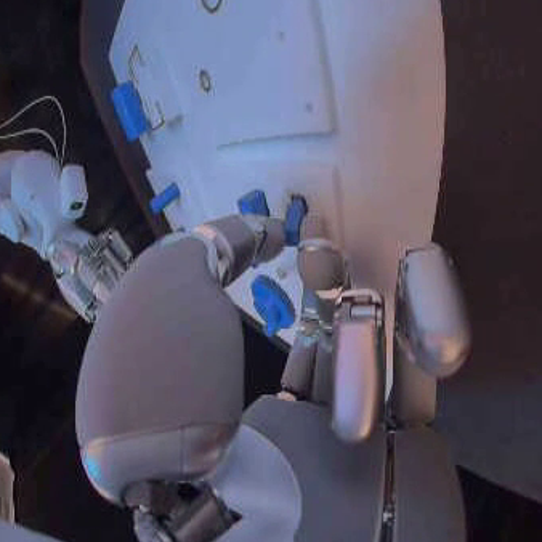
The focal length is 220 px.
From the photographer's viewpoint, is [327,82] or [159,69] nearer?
[327,82]

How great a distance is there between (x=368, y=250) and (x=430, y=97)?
3.06 inches

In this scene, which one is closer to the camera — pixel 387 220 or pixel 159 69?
pixel 387 220

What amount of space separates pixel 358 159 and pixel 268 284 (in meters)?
0.146

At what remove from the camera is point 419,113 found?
0.223ft

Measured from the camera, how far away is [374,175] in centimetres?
9.7

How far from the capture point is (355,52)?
0.231ft

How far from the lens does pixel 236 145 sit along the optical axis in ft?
0.486

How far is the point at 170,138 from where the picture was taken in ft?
0.696

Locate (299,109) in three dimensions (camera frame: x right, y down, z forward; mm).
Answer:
(14, -65, 98)

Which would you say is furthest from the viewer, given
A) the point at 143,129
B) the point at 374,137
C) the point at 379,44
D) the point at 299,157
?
the point at 143,129

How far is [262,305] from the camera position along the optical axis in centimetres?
23.9

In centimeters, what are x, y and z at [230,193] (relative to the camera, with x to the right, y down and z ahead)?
(-3.6, -5.5, 18.6)

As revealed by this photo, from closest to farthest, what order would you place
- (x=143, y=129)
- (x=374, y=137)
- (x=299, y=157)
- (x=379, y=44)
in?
(x=379, y=44) → (x=374, y=137) → (x=299, y=157) → (x=143, y=129)

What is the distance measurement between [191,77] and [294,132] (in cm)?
9.7

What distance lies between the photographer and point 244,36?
0.297ft

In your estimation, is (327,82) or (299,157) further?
(299,157)

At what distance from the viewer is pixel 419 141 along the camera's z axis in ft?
0.243

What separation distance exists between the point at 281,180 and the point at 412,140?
81 millimetres

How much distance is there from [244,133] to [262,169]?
2.3 centimetres

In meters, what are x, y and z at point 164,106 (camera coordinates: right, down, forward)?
(-0.096, -0.119, 0.161)

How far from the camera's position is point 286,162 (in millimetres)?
128

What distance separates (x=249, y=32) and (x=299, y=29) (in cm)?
3.0
